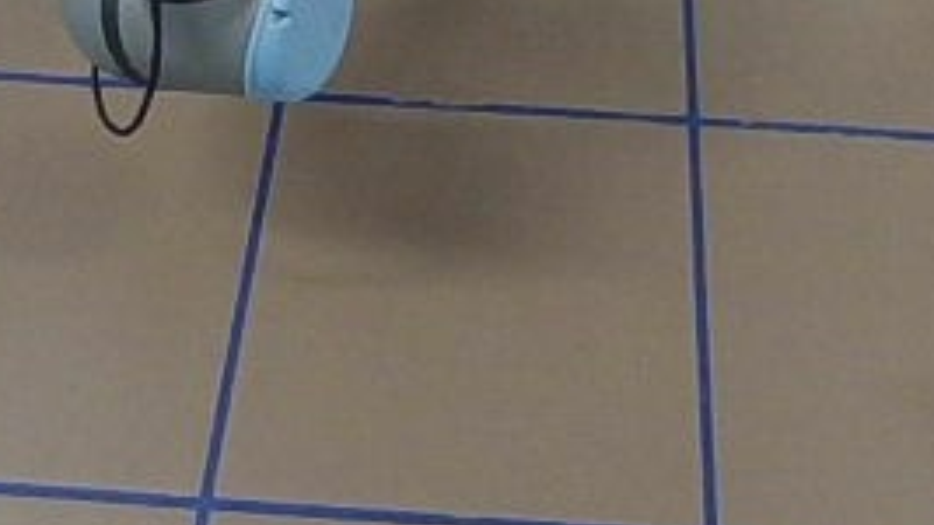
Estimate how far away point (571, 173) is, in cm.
120.2
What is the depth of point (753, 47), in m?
1.29
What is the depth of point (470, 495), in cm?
102.8
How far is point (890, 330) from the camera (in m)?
1.11
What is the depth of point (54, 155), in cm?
121.8
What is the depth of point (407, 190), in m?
1.19
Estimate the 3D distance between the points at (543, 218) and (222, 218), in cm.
29.3
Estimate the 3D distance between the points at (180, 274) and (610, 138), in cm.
41.7
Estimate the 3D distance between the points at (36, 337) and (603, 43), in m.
0.60
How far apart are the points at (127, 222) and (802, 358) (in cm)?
60.6
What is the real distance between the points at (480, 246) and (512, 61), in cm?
21.4
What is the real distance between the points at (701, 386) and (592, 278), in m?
0.13
